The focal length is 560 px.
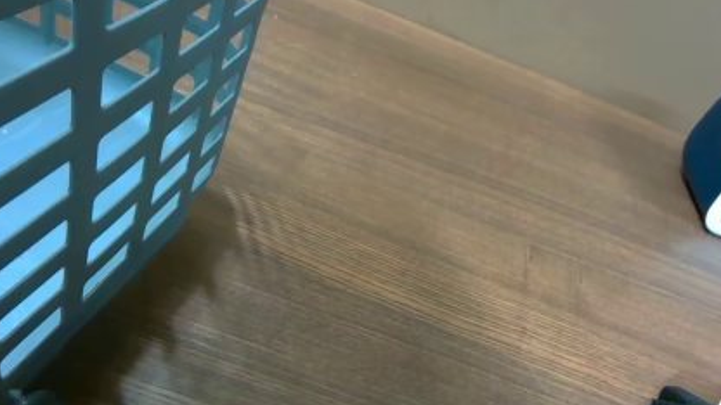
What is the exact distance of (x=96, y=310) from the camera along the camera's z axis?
223 mm

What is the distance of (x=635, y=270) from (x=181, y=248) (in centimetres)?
30.3

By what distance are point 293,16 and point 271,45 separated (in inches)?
2.61

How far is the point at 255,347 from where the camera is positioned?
0.26m

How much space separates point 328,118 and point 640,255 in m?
0.25

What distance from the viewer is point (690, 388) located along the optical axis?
1.056 ft

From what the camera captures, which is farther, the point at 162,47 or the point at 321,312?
the point at 321,312

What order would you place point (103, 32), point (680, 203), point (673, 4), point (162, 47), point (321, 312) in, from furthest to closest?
point (673, 4) > point (680, 203) > point (321, 312) > point (162, 47) > point (103, 32)

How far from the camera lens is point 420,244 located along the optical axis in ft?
1.13

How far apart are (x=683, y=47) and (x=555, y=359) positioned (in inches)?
15.36

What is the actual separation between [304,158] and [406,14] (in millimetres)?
282

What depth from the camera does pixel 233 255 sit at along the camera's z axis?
29.6 centimetres

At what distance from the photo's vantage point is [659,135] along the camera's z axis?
0.56m

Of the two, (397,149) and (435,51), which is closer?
(397,149)

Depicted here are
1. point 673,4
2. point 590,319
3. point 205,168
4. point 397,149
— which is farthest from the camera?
point 673,4

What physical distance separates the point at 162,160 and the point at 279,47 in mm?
292

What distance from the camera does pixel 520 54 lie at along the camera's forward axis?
584mm

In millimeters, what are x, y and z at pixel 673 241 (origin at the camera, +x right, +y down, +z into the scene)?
(241, 30, 430)

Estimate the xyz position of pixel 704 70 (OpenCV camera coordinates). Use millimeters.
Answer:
(337, -130, 551)

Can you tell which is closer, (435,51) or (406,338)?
(406,338)

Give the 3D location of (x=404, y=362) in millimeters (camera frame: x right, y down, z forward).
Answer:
(22, 80, 278)

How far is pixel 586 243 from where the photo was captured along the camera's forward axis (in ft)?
1.30

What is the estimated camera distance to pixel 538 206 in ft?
1.35
